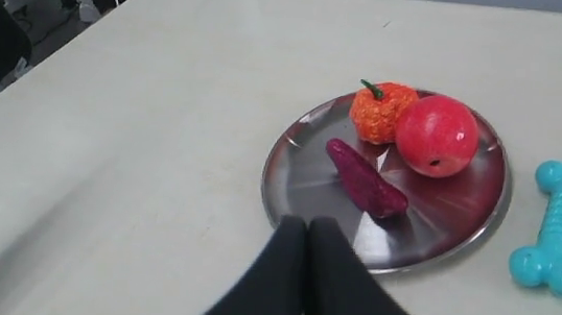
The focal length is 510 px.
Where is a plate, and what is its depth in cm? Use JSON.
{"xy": [455, 209], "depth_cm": 50.8}
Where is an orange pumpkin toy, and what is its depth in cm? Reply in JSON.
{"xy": [376, 108], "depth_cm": 57.5}
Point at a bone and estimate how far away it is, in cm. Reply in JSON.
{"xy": [545, 263], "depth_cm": 42.8}
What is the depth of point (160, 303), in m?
0.514
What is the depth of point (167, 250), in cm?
55.9
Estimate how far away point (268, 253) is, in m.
0.096
